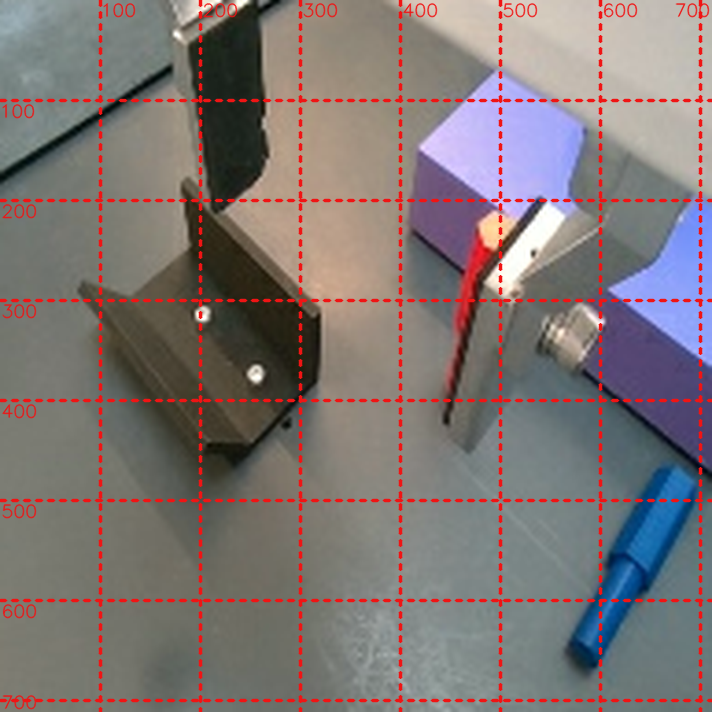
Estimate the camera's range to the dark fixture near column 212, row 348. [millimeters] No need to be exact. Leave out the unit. 354
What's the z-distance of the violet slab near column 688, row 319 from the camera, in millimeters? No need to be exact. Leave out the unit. 328
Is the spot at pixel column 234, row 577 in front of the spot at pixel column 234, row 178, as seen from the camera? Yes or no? no
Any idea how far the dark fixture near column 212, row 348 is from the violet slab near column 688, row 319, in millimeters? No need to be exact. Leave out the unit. 272
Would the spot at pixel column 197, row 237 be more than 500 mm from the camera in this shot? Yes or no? no
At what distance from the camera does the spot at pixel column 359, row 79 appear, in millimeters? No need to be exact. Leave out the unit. 510
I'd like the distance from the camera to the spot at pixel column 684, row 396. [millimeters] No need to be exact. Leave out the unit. 332
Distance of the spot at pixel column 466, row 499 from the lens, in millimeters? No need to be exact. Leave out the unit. 327
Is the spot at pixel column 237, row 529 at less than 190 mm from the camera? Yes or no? no
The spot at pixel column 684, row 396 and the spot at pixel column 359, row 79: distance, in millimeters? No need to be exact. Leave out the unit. 320
